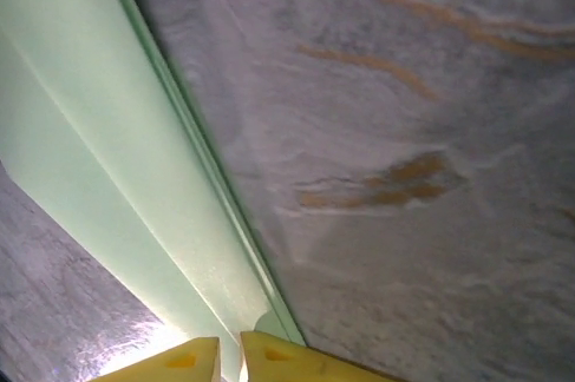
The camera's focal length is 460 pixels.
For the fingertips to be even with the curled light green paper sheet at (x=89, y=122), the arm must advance 3 cm.
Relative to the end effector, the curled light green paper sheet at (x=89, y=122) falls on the left.
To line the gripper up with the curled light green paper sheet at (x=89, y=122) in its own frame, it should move 3 cm to the left and 4 cm up.
